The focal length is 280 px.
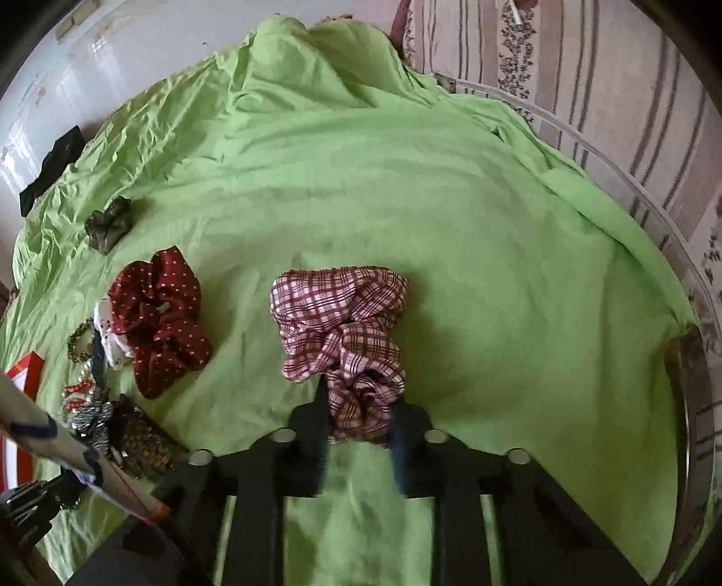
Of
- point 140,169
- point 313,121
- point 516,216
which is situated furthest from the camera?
point 140,169

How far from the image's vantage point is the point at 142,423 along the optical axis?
0.124m

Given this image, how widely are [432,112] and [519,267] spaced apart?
0.222 meters

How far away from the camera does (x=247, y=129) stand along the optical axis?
27.4 cm

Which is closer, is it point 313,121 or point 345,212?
point 345,212

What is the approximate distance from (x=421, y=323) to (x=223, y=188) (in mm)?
282

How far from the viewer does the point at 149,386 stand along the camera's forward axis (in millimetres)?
141

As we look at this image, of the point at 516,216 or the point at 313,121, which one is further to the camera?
the point at 313,121

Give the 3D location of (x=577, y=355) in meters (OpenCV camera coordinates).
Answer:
(0.109, 0.022, 0.103)

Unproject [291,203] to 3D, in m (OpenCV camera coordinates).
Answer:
(-0.055, -0.093, 0.222)

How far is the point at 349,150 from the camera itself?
9.09 inches

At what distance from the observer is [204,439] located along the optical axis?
0.131 m

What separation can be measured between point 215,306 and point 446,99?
34.5 cm

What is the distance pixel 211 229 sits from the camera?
0.239 metres

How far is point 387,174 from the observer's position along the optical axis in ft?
0.666

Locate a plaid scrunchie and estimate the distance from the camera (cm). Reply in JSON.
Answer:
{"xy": [342, 325], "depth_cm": 12.1}

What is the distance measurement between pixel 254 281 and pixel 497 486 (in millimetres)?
180

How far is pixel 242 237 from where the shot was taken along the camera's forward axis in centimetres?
21.6
